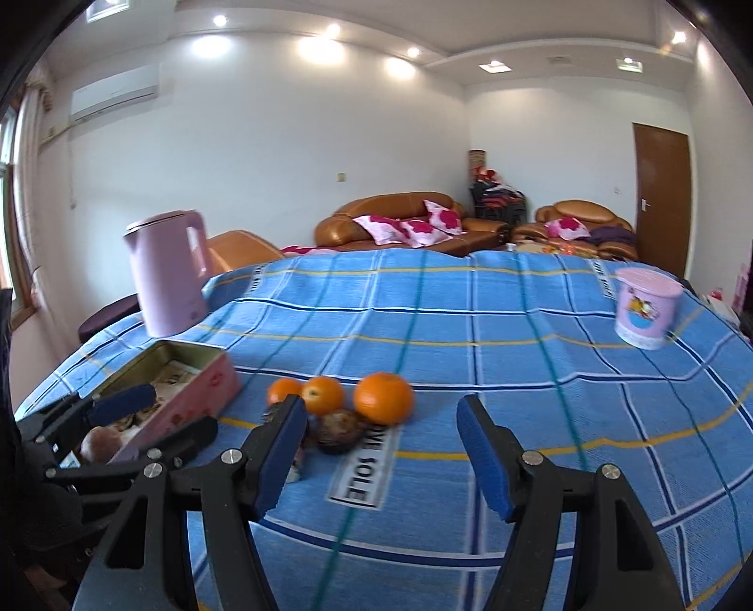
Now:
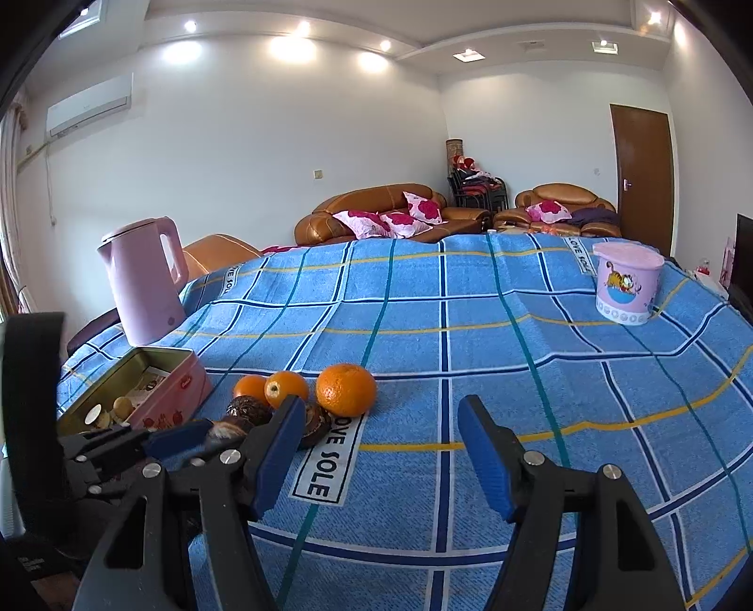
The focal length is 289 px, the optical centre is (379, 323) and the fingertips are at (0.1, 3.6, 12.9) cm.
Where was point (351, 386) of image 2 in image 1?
[391, 395]
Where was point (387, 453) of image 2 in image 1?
[422, 461]
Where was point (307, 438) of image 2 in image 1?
[344, 443]
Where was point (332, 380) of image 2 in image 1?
[371, 388]
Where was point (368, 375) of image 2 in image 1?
[405, 384]
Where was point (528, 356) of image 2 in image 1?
[553, 374]
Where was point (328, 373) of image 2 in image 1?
[368, 381]
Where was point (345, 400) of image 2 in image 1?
[384, 408]
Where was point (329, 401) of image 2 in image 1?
[367, 408]
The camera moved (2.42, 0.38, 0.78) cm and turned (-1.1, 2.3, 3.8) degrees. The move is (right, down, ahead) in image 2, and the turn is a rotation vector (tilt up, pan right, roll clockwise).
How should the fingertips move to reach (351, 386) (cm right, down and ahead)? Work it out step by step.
Same point in image 1: (391, 395)
Lens distortion: small
Corrected for the turn = (391, 395) rotated by (1.1, -2.3, -3.8) degrees = (384, 388)
Parallax in x = 384 - 351 = 33 px
Pixels from centre = 384 - 379 = 5 px
Depth = (focal length · move right - pixels from centre · move ahead) / parallax = (289 · 2.42 - 5 · 0.78) / 33 = (699.38 - 3.9) / 33 = 695.48 / 33 = 21.1 cm
Right of the camera = (x - centre x) · depth / focal length = (351 - 379) · 21.1 / 289 = -2.0 cm
Down from the camera = (y - centre y) · depth / focal length = (386 - 323) · 21.1 / 289 = 4.6 cm
Offset = (right, down, depth) - fingertips = (-2.0, 4.6, 21.1) - (0.1, 3.6, 12.9) = (-2.1, 1.0, 8.2) cm
Is that point where the fingertips would close? no
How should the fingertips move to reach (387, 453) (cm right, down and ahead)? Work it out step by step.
Same point in image 1: (422, 461)
Lens distortion: too large to triangulate
Depth by eye ≈ 18.0 cm
Right of the camera ≈ 0.5 cm
Down from the camera ≈ 8.7 cm
Offset = (right, down, depth) - fingertips = (0.5, 8.7, 18.0) - (0.1, 3.6, 12.9) = (0.4, 5.1, 5.1) cm
Is that point where the fingertips would close? no
